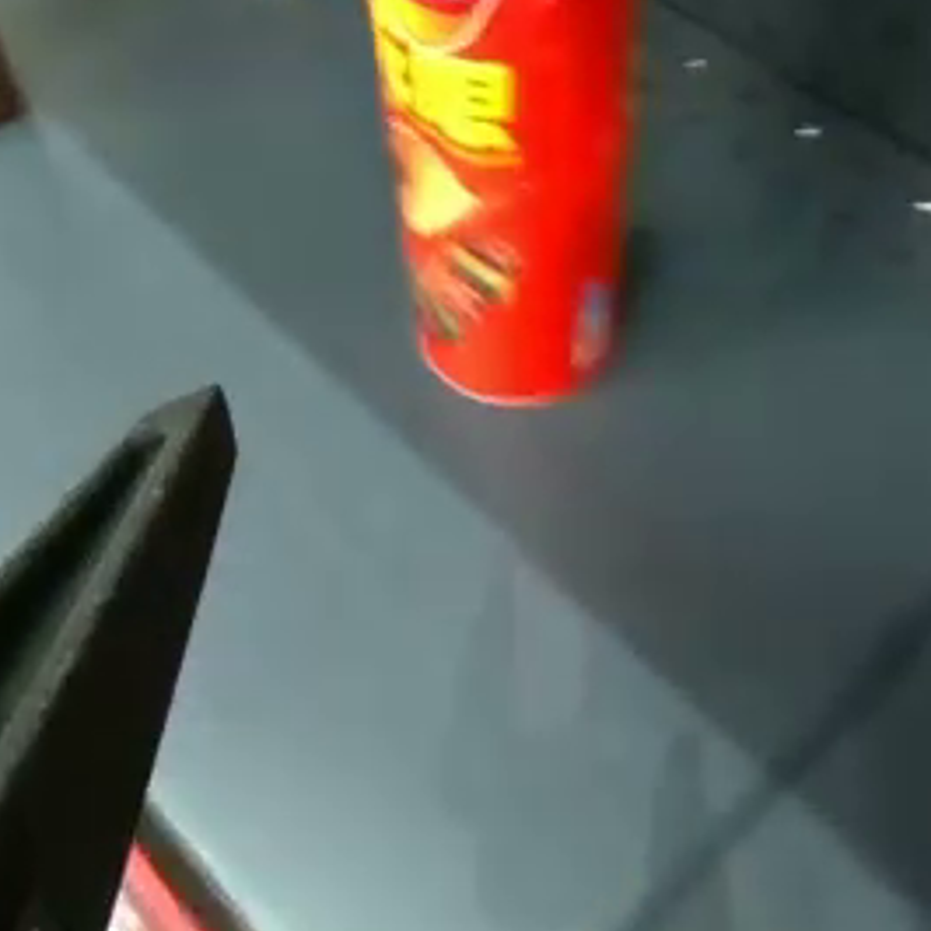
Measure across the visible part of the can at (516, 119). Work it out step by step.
True size ≈ 6.2 cm
Edge pixels: (386, 119), (628, 119)
Size in the image = 628 - 386 = 242 px
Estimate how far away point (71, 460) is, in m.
0.361
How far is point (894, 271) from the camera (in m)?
0.408
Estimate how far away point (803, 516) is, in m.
0.360
